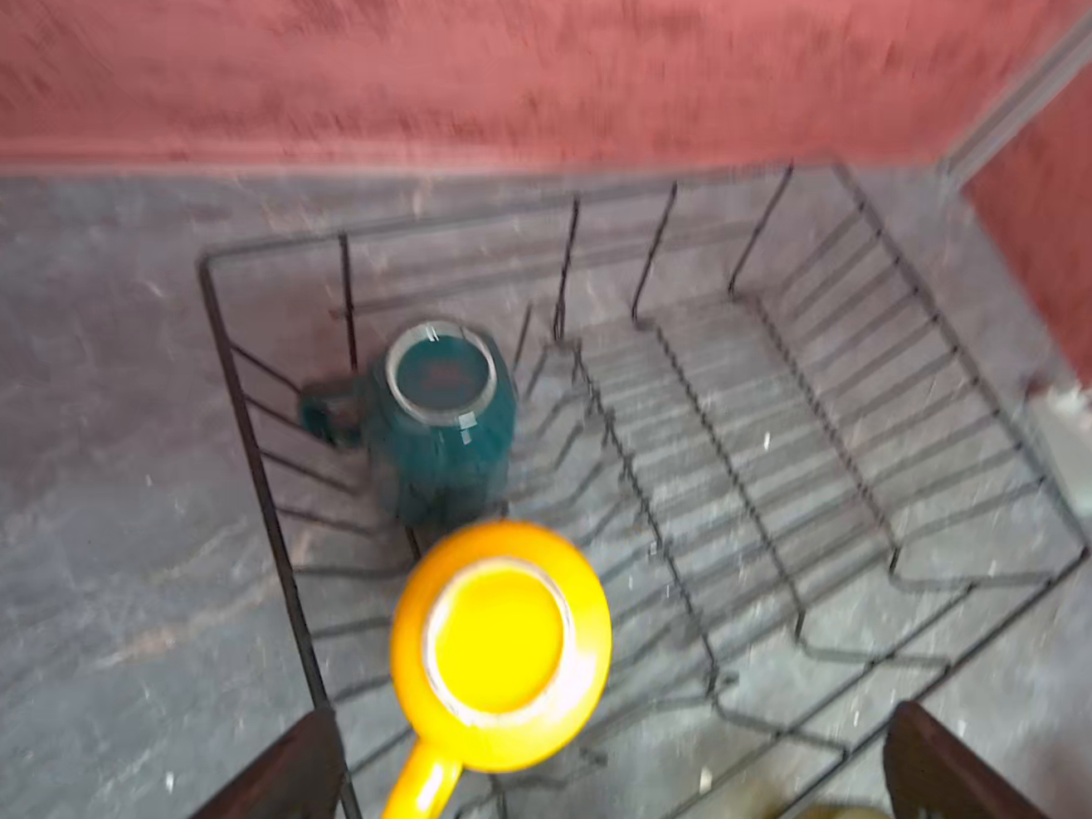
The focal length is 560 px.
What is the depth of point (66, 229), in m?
0.362
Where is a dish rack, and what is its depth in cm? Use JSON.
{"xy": [787, 471], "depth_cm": 46.9}
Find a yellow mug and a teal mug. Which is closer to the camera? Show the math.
Yellow mug: pixel (499, 623), depth ≈ 19.6 cm
Teal mug: pixel (427, 409), depth ≈ 24.5 cm
Comparison: 19.6 < 24.5
Answer: yellow mug
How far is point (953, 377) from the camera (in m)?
0.590
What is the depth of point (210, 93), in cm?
39.0
